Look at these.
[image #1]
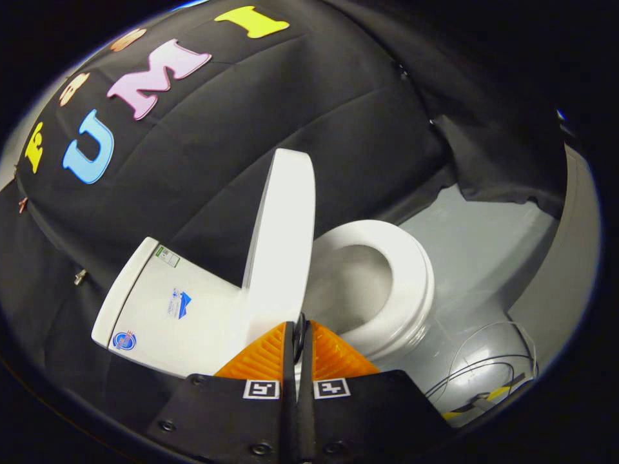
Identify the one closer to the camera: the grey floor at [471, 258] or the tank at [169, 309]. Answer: The tank
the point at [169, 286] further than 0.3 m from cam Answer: Yep
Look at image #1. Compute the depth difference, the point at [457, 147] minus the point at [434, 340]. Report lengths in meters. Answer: ~0.192 m
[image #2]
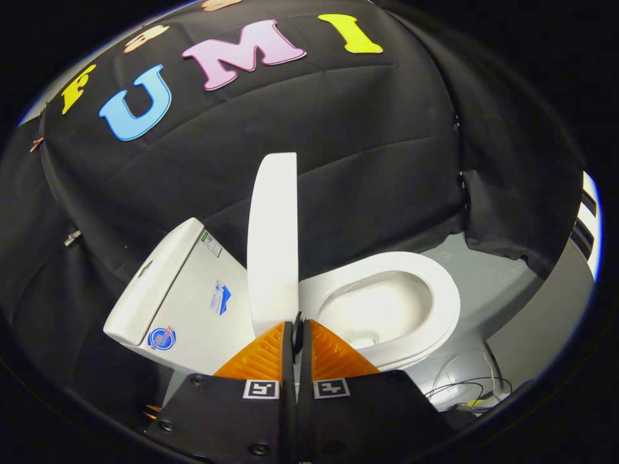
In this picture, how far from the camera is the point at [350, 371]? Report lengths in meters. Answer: ~0.077 m
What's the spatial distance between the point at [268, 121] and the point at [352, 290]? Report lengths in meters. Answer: ~0.619 m
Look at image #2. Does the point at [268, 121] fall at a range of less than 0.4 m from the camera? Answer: Nope
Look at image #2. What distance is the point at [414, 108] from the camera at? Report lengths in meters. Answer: ~0.589 m
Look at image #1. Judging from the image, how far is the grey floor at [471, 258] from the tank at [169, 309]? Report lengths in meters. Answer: ~0.856 m
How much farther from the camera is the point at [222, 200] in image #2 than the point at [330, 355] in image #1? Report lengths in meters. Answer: 0.591 m
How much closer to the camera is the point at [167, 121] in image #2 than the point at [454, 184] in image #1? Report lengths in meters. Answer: 0.307 m
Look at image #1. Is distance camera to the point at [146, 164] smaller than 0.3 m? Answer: Nope
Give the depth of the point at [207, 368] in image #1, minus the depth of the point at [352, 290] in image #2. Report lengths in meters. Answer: -0.199 m
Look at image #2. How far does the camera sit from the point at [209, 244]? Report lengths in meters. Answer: ~0.435 m
